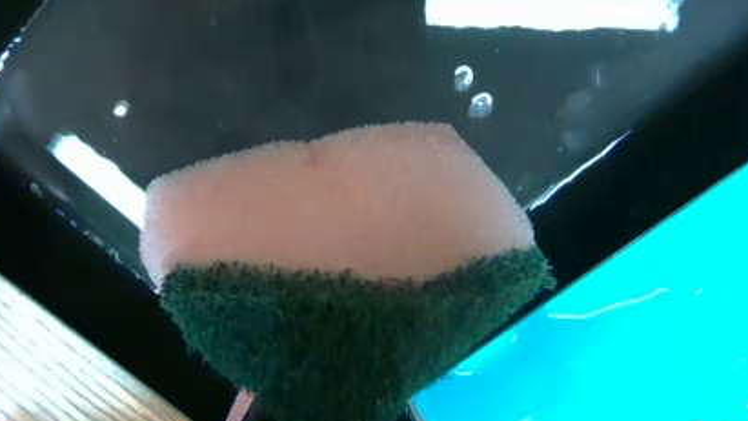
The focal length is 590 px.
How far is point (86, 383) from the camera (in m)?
0.265
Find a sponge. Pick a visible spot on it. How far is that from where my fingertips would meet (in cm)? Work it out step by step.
Where the fingertips would meet: pixel (320, 389), depth ≈ 9.5 cm
Sponge: pixel (343, 257), depth ≈ 6.9 cm
Ahead = object depth - fingertip depth = 6.9 - 9.5 = -2.6 cm
Right of the fingertips ≈ 0.3 cm
Down from the fingertips ≈ -2.5 cm
Distance = √(ahead² + right² + down²) = √((-2.6)² + 0.3² + (-2.5)²) = 3.6 cm
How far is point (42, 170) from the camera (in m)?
0.219
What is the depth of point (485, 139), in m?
0.208
